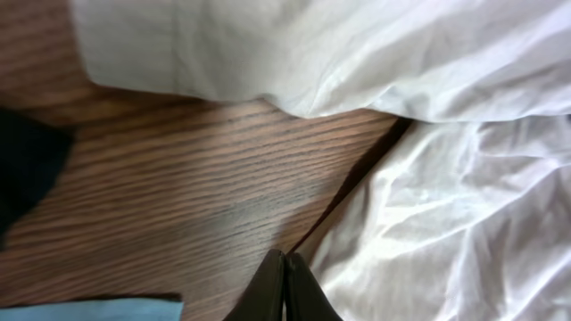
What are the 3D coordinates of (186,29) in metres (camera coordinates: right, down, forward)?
(-0.041, -0.055, 0.120)

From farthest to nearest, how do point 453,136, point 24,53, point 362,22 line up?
point 453,136, point 362,22, point 24,53

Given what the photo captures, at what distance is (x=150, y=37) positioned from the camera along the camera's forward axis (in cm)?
11.8

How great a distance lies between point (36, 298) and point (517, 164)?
0.864 feet

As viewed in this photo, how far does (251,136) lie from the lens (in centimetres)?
14.1

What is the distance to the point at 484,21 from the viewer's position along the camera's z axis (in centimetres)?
15.0

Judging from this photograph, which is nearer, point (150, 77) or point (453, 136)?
point (150, 77)

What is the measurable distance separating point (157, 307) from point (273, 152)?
10.4 centimetres

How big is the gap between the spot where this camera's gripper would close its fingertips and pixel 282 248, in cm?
7.1

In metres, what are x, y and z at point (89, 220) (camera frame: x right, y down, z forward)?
(-0.091, 0.027, 0.133)

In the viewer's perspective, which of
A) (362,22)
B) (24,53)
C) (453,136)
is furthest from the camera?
(453,136)

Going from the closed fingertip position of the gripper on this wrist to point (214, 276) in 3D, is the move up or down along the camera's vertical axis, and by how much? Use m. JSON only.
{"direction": "down", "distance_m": 0.030}

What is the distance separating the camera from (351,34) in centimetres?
13.5

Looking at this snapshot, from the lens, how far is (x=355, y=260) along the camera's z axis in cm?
15.7

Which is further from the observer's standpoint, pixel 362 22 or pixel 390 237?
pixel 390 237

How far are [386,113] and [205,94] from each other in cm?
9.5

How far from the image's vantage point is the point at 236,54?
0.126 metres

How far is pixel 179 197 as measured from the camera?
5.54 inches

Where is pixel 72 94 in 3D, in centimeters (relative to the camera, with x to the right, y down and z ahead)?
(-8.7, -2.8, 11.7)

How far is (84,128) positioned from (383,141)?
0.145 m

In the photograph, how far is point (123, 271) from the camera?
0.474 ft

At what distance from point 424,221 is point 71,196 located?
185 millimetres

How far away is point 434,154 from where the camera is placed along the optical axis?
0.154 meters

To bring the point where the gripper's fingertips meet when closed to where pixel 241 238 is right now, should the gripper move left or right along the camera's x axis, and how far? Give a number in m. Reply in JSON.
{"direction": "left", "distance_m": 0.023}

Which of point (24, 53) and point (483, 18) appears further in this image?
point (483, 18)

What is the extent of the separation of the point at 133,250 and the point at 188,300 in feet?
0.141

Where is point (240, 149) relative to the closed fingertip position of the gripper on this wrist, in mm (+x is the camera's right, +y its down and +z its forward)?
(-22, -40, 47)
